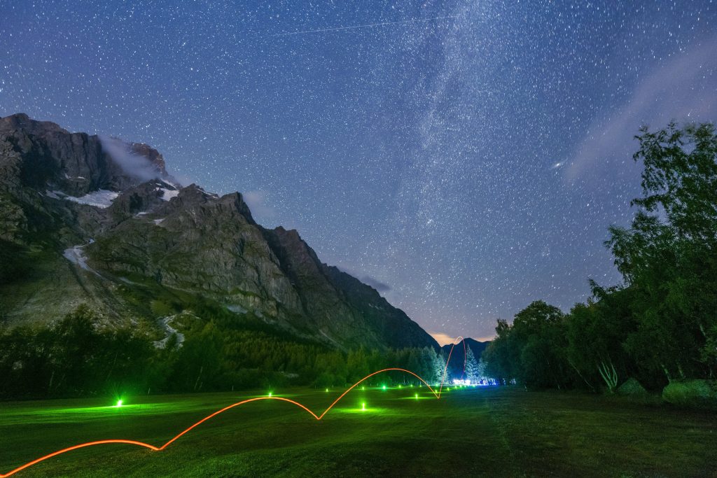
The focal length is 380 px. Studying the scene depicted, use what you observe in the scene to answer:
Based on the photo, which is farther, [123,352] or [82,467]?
[123,352]

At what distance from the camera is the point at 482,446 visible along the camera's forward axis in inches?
623

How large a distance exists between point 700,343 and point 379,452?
3766cm

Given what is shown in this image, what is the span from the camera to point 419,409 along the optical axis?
37.0 metres

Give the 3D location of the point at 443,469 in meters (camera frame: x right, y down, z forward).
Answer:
(2.65, 7.20, 11.81)

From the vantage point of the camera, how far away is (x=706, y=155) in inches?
1174

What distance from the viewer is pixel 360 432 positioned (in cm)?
2031

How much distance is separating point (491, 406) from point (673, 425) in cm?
1824

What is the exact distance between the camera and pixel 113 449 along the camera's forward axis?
16.0 meters

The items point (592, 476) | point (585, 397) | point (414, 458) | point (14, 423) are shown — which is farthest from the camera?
point (585, 397)

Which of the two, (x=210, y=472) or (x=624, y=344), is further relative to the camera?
(x=624, y=344)

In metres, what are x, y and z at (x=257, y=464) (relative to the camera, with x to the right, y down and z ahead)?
(-3.37, 7.51, 12.63)

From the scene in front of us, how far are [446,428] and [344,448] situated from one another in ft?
29.3

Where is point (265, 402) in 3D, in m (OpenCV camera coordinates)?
(-13.42, 23.43, 54.44)

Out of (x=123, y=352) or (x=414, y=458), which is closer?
(x=414, y=458)

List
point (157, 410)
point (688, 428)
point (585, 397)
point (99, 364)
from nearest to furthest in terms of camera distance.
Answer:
1. point (688, 428)
2. point (157, 410)
3. point (585, 397)
4. point (99, 364)

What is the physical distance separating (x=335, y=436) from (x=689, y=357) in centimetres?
3992

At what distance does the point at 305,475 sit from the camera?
36.9 feet

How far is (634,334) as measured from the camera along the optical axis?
42.4 m

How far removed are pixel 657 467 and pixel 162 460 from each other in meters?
16.6

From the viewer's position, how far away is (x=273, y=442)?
1739cm

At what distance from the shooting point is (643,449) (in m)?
15.1

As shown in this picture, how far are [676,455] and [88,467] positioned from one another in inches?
814
